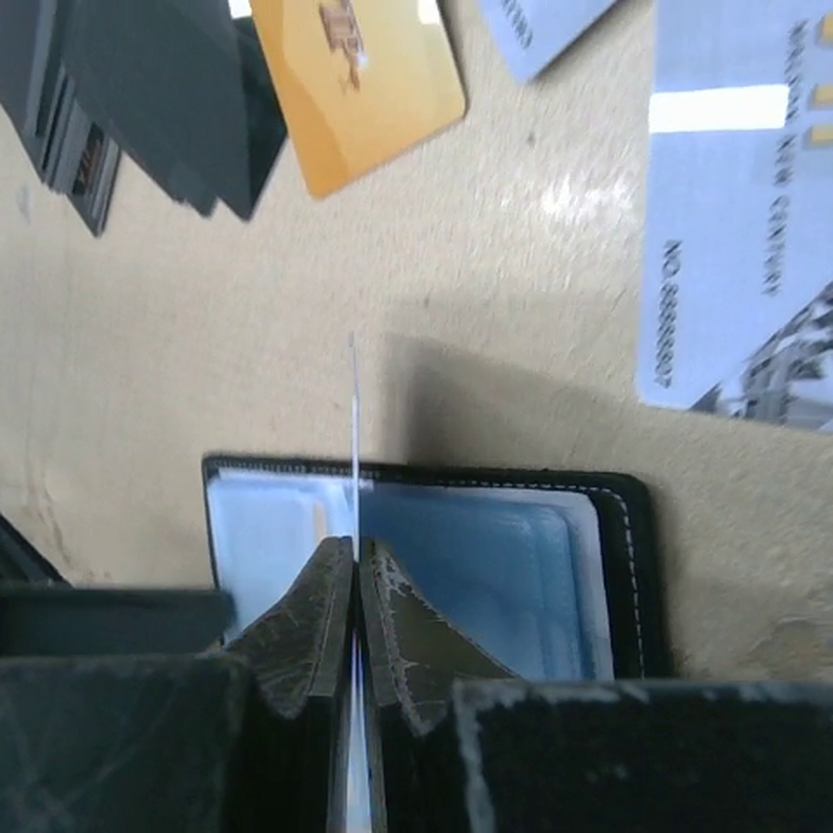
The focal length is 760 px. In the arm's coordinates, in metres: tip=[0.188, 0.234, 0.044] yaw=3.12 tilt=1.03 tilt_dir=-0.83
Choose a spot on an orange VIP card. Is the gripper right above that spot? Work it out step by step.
Orange VIP card: pixel (361, 61)
Where the gripper would land: (446, 535)
Error right in the image ≈ -0.028 m
Error up in the image ≈ 0.105 m
Image right, in the arm's axes = (cos(yaw), sin(yaw)) = (cos(3.12), sin(3.12)) = (-1.000, 0.022)
Image up, in the arm's axes = (-sin(yaw), cos(yaw)) = (-0.022, -1.000)
Move = error right * image right + error up * image up = -0.028 * (-1.000, 0.022) + 0.105 * (-0.022, -1.000) = (0.026, -0.106) m
Goal = tip + move = (0.188, 0.234) + (0.026, -0.106) = (0.214, 0.128) m
Length of the move = sqrt(0.026^2 + (-0.106)^2) = 0.109 m
Lined up (within 0.02 m)? 0.109 >= 0.02, so no
